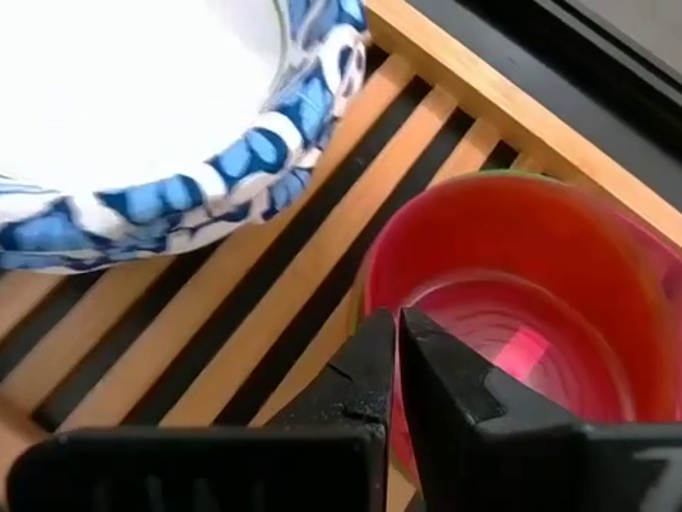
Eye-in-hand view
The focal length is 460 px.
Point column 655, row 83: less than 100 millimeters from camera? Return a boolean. False
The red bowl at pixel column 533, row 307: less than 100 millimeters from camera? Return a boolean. False
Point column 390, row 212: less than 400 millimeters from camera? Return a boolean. True
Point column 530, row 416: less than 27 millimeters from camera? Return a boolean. False
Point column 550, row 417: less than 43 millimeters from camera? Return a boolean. False
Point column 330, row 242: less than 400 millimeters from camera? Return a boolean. True
